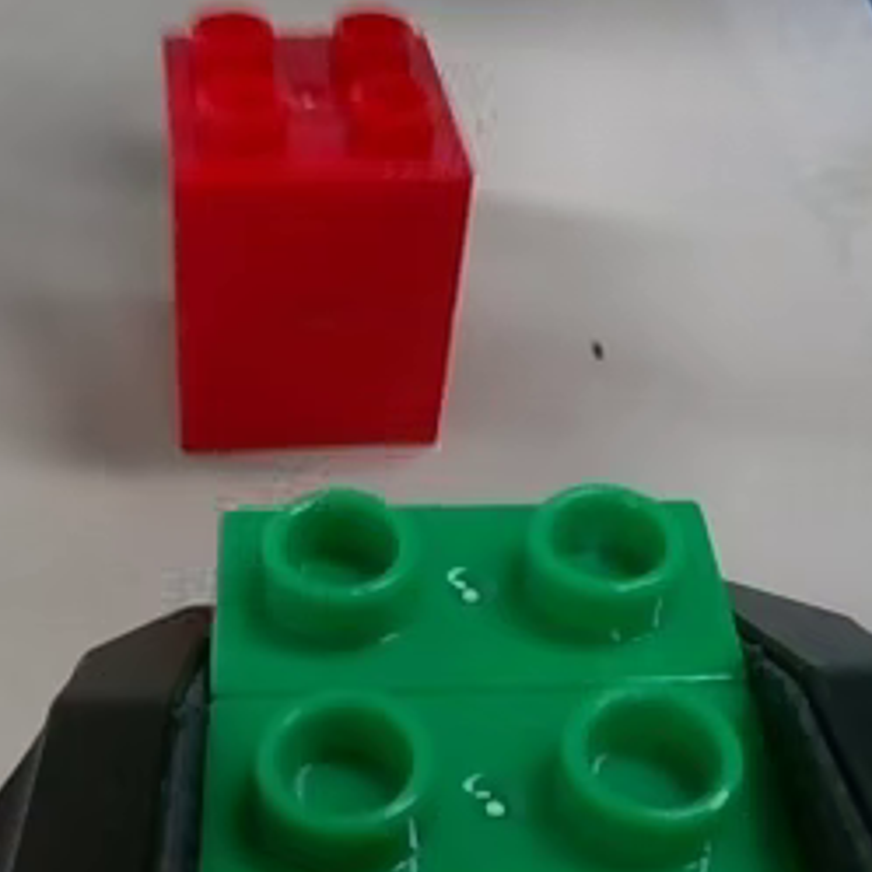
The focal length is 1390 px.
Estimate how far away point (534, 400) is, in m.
0.169
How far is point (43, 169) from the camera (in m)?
0.195
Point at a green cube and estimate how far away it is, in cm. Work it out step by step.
Position in the image: (478, 817)
Edges: (206, 855), (787, 840)
Apparent size = √((787 - 206)² + (855 - 840)²) = 581 px
Real size ≈ 3.2 cm
Distance from the camera = focal length · real size / apparent size = 1390 · 3.2 / 581 = 7.7 cm
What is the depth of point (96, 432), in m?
0.160
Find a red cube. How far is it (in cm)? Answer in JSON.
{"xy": [313, 215], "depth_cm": 14.0}
